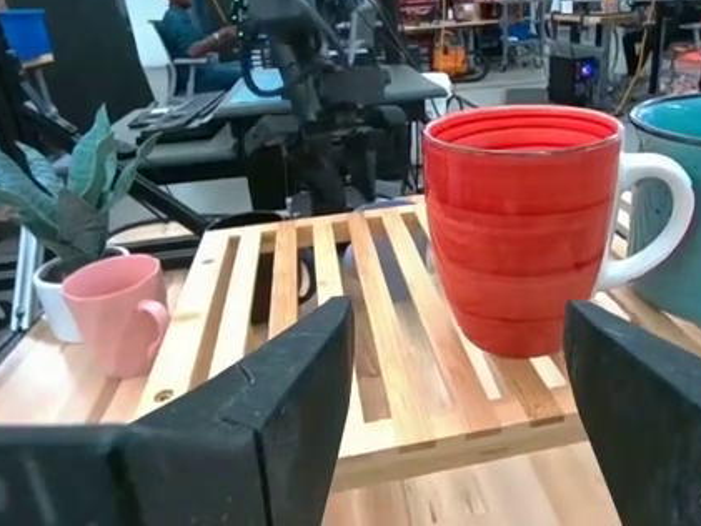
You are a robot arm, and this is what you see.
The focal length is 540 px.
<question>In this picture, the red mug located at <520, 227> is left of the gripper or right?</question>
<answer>right</answer>
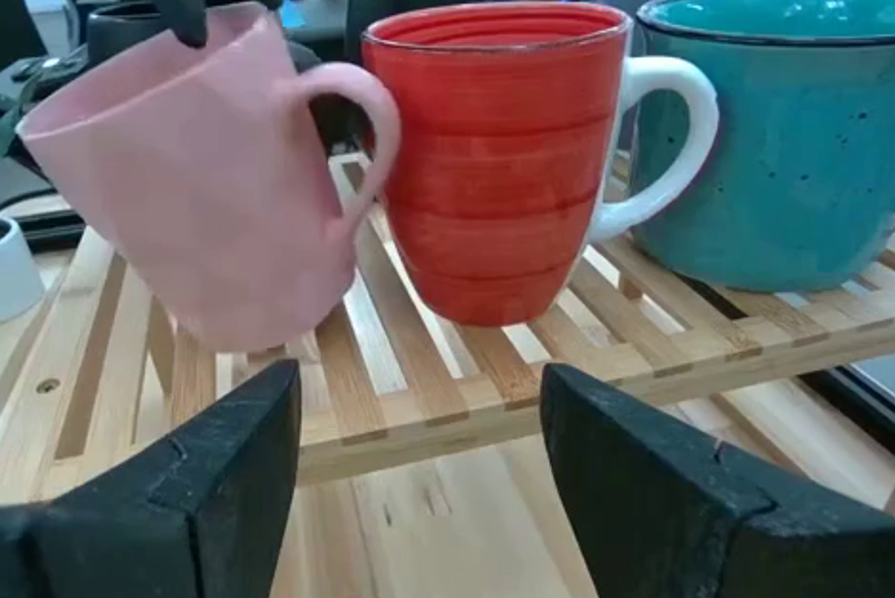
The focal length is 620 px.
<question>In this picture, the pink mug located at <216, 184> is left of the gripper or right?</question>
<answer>left</answer>
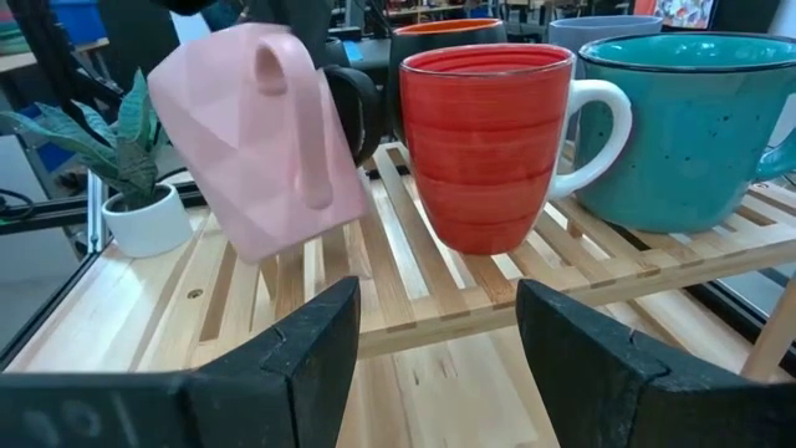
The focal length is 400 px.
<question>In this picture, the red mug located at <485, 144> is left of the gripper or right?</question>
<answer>right</answer>
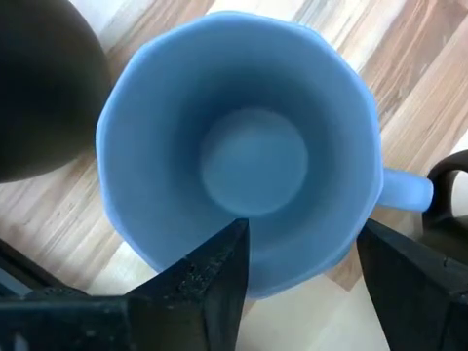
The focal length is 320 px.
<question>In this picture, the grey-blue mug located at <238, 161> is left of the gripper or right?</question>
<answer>left</answer>
